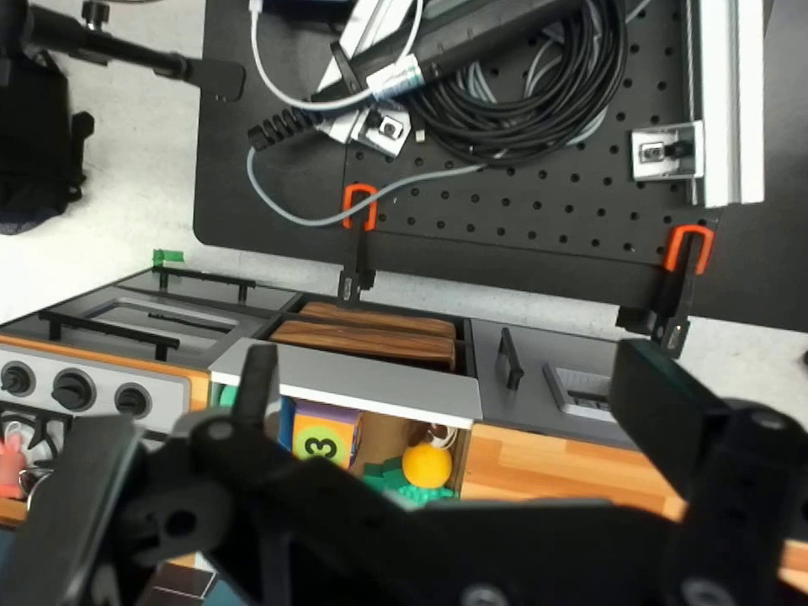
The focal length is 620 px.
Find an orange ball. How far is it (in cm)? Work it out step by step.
Pixel: (425, 459)
Edge pixels: (402, 458), (449, 474)
Apparent size = √((449 - 402)² + (474 - 458)²) = 50 px
True size ≈ 6.0 cm
Distance = focal length · true size / apparent size = 620 · 6.0 / 50 = 74.4 cm
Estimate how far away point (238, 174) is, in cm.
58.4
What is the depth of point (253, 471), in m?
0.10
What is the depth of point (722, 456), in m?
0.10
